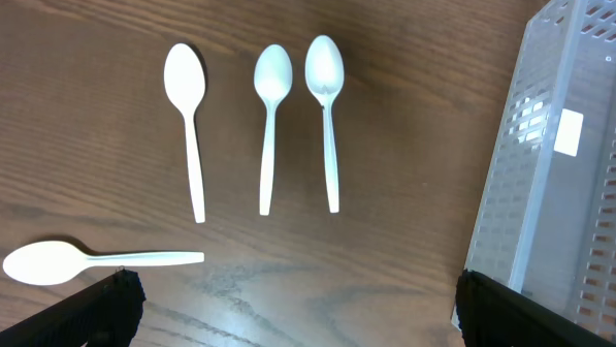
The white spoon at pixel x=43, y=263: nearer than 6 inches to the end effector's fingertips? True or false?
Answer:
False
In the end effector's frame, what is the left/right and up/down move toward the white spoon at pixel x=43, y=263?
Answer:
Left 8.9 inches and down 5.3 inches
